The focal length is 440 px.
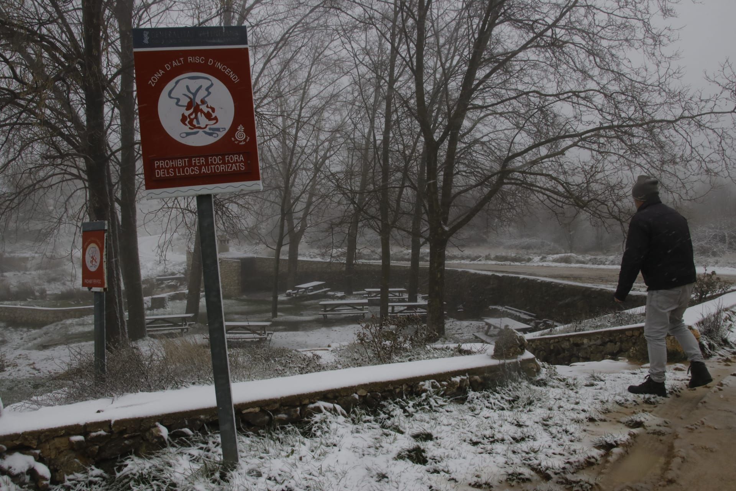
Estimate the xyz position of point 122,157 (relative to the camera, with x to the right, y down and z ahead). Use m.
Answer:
(-5.90, -2.11, 10.56)

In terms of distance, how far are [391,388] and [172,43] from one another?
9.92 ft

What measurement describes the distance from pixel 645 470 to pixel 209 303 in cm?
285

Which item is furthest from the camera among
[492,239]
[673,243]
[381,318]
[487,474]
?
[492,239]

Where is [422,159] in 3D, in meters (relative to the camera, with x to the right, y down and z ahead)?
(1.38, -2.18, 11.15)

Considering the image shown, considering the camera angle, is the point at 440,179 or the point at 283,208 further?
the point at 283,208

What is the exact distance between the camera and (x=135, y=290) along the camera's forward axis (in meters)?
11.1

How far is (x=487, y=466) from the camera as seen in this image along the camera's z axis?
2.85m

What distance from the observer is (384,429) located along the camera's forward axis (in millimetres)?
3336

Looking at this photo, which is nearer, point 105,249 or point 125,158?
point 105,249

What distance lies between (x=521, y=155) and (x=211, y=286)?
746 cm

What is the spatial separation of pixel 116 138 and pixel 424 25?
26.4 ft

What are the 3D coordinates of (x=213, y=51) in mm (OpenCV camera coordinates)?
(-938, -1177, 2676)

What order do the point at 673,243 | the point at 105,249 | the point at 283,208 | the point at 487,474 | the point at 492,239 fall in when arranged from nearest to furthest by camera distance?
the point at 487,474, the point at 673,243, the point at 105,249, the point at 283,208, the point at 492,239

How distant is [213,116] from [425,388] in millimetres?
2764

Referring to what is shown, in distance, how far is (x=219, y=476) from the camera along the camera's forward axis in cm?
271

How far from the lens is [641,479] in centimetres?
261

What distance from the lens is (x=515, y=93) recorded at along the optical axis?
905 centimetres

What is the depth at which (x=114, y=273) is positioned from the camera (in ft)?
27.9

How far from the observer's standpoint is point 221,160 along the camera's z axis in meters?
2.69

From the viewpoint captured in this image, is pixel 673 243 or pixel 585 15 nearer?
pixel 673 243

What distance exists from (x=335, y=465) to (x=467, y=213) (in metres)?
7.01

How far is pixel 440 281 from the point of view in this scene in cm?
933
